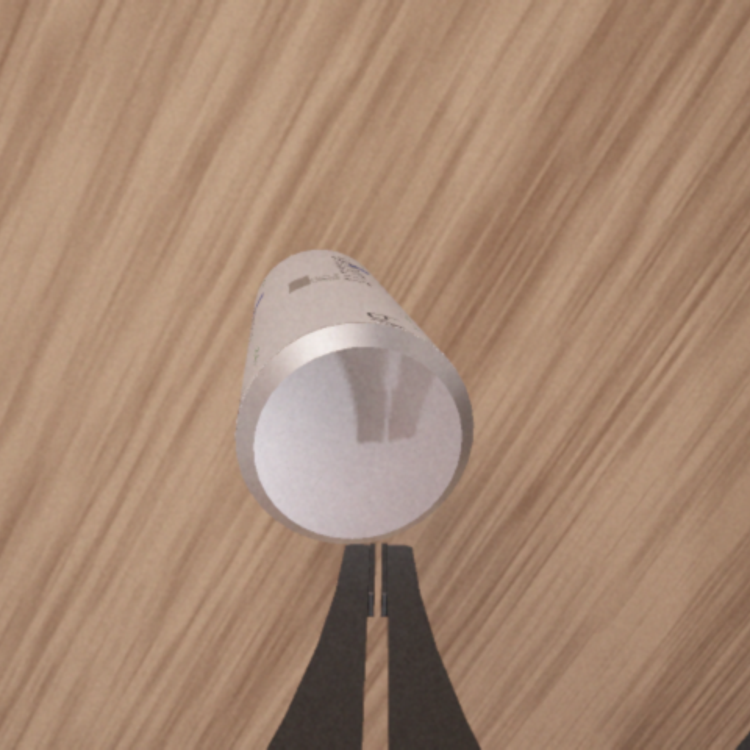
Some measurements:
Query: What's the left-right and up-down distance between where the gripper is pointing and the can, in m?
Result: 0.007 m to the left, 0.019 m up
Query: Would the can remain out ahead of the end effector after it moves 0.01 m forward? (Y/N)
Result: Y
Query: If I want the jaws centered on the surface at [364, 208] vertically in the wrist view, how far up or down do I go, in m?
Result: 0.055 m up
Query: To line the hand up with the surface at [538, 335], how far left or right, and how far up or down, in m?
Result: 0.069 m to the right, 0.000 m up
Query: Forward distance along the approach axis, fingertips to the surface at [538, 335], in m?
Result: 0.173 m
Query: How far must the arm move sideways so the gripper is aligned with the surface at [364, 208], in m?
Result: 0.007 m to the left
